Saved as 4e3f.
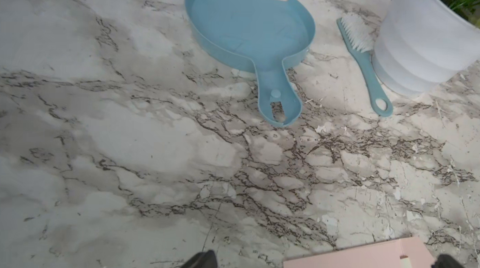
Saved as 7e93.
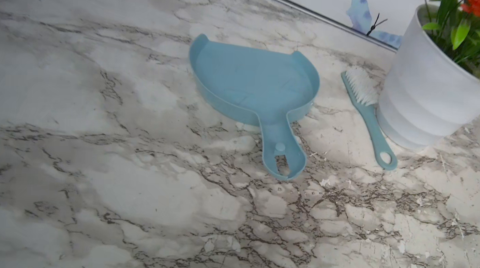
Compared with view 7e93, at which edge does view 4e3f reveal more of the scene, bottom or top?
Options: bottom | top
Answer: bottom
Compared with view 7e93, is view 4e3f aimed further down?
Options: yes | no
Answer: yes
